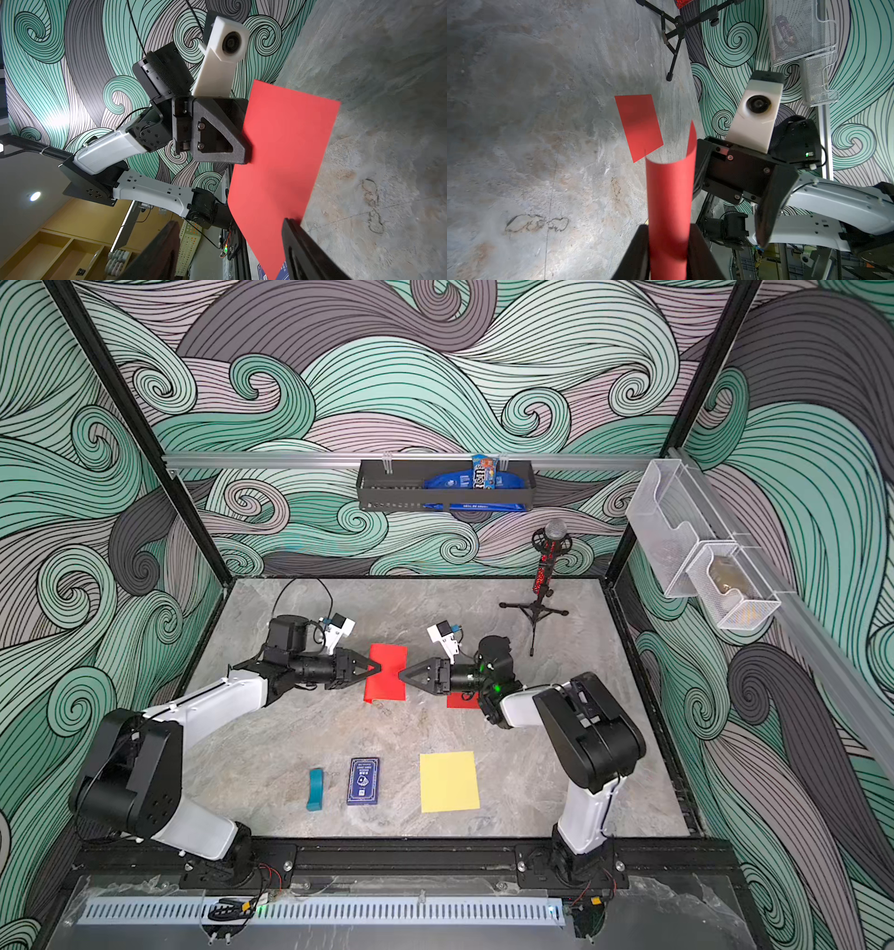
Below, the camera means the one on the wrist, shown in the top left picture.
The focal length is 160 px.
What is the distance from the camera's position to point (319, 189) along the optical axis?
251mm

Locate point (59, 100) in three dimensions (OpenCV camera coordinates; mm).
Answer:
(-682, -143, 632)

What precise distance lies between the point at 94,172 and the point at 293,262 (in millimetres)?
433

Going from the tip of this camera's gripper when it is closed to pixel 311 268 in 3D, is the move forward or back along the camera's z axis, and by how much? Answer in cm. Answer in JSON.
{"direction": "back", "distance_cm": 3.3}

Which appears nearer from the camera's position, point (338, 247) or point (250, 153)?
point (250, 153)

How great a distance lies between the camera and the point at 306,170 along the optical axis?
3.41 inches

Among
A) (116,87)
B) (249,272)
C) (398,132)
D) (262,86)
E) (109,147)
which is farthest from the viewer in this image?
(116,87)

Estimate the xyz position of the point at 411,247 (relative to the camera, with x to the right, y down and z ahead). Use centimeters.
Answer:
(16.5, 9.2, 14.0)

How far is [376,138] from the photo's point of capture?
19.7cm

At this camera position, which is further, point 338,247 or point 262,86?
point 338,247

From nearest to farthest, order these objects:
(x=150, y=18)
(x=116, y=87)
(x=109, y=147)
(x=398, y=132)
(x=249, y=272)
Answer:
(x=398, y=132) → (x=109, y=147) → (x=249, y=272) → (x=150, y=18) → (x=116, y=87)

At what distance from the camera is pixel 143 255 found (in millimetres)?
70

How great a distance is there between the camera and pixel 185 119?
0.18 m

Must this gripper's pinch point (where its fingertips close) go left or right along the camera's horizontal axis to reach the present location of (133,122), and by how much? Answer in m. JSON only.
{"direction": "left", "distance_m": 0.176}

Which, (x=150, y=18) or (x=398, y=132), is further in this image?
(x=150, y=18)

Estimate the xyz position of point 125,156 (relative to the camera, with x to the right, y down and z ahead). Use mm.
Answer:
(-206, 34, 319)

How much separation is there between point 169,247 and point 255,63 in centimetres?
65.2

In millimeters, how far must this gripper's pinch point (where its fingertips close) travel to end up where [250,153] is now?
55

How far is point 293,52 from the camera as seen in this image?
53.3cm

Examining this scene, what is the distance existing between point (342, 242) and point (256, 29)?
627 mm

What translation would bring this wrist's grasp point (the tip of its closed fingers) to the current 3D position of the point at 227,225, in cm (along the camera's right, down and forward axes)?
(0.0, 19.4, 38.1)

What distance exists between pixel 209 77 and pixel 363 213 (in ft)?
0.76

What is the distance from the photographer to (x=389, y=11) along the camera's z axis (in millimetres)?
240

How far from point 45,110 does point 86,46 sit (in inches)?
12.90

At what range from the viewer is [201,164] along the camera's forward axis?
800 mm

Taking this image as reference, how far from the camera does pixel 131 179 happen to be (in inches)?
16.97
